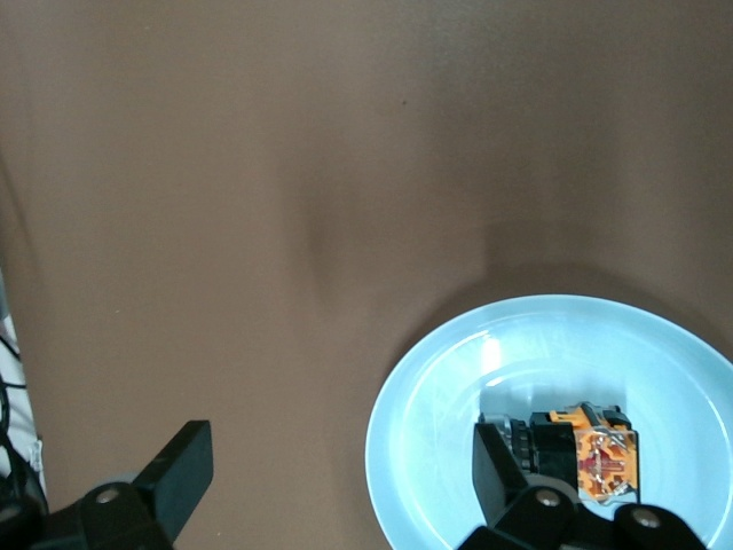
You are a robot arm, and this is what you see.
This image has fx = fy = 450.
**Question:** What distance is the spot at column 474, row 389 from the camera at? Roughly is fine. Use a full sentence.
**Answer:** The spot at column 474, row 389 sits 227 mm from the camera.

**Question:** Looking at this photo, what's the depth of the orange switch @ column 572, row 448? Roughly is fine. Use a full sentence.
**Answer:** In this image, the depth of the orange switch @ column 572, row 448 is roughly 194 mm.

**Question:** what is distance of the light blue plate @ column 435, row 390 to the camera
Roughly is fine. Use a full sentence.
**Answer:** From the viewpoint of this photo, the light blue plate @ column 435, row 390 is 232 mm away.

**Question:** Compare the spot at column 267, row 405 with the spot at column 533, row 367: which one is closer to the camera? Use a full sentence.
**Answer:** Comparing the spot at column 267, row 405 with the spot at column 533, row 367, the nearer to the camera is the spot at column 533, row 367.

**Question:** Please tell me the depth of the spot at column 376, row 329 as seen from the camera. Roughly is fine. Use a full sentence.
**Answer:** The depth of the spot at column 376, row 329 is 242 mm.

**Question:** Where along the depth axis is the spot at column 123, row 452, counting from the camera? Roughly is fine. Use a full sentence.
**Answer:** From the lens, the spot at column 123, row 452 is about 308 mm away.

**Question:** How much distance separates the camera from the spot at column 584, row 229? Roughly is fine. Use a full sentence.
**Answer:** Looking through the camera, the spot at column 584, row 229 is about 205 mm away.

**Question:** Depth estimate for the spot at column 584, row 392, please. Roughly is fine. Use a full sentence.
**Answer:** In this image, the depth of the spot at column 584, row 392 is roughly 214 mm.

